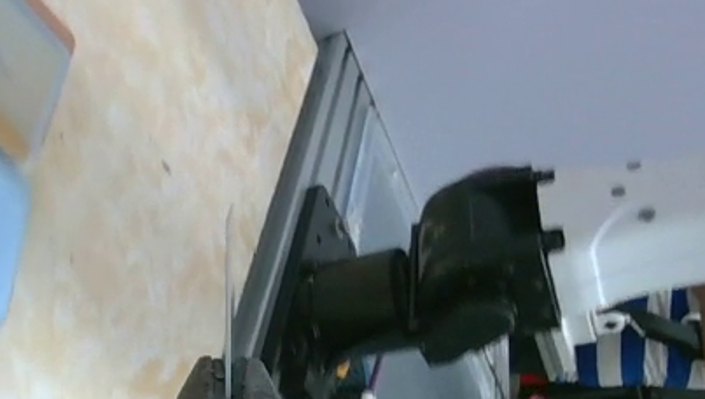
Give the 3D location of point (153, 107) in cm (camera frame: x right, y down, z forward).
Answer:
(-9.8, -4.5, 36.4)

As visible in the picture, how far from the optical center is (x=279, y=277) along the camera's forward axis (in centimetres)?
44.4

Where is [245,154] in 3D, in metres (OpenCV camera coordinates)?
(-0.065, -0.026, 0.453)

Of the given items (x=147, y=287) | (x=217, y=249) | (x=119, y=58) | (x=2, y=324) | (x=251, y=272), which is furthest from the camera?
(x=251, y=272)

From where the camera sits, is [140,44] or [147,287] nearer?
[147,287]

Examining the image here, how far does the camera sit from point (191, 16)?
0.428 metres

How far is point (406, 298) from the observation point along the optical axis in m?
0.428

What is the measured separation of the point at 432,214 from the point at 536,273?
0.223ft

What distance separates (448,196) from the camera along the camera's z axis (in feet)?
1.407

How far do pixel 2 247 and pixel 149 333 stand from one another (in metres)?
0.101

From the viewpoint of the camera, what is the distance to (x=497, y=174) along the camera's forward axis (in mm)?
430

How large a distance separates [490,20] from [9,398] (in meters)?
0.557

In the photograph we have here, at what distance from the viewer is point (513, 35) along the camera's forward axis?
2.289 feet

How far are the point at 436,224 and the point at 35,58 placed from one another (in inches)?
9.05

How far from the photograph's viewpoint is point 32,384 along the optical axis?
0.241m

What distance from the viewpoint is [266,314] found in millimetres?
419

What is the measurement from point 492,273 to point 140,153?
0.601ft

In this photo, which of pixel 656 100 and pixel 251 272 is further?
pixel 656 100

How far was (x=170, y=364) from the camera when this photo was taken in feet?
1.064

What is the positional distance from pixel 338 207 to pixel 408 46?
19.8 cm

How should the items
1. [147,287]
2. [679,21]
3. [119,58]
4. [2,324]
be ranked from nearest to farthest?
[2,324], [147,287], [119,58], [679,21]

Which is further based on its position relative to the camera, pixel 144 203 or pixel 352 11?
pixel 352 11

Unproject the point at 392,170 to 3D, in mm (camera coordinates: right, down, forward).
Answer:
(35, -26, 752)
